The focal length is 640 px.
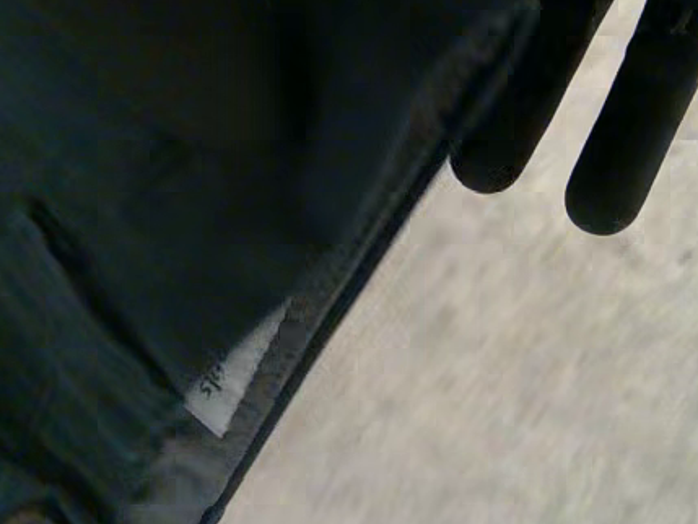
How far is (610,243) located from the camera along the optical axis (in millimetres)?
647

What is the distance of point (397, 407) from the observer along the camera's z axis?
0.676 m

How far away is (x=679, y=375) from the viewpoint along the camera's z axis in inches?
24.39

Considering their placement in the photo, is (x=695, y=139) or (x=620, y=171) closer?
(x=620, y=171)

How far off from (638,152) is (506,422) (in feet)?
1.888

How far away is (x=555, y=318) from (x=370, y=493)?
0.261m

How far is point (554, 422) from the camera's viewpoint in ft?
2.100

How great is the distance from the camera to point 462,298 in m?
0.674

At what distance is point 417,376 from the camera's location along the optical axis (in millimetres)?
675

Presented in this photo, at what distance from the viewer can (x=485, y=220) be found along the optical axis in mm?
678

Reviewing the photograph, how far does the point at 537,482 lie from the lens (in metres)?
0.638

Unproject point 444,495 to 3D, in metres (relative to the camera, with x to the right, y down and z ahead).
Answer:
(0.098, 0.234, 0.656)

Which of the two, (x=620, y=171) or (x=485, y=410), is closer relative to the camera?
(x=620, y=171)

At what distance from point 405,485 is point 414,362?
123mm

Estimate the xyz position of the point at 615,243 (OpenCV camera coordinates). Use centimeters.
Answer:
(27.8, -1.9, 64.6)

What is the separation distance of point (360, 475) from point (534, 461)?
177 millimetres
